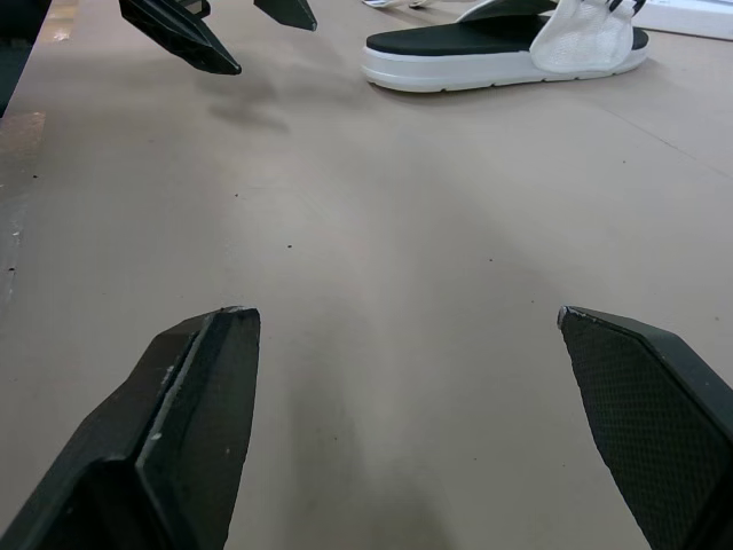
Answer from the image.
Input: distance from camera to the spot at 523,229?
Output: 7.9 inches.
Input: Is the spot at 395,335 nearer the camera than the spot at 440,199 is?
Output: Yep.
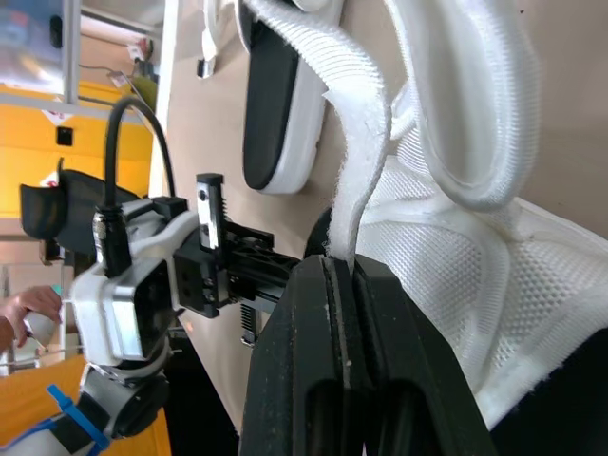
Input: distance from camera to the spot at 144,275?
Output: 6.9 inches.
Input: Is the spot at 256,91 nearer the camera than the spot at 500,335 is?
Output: Nope.
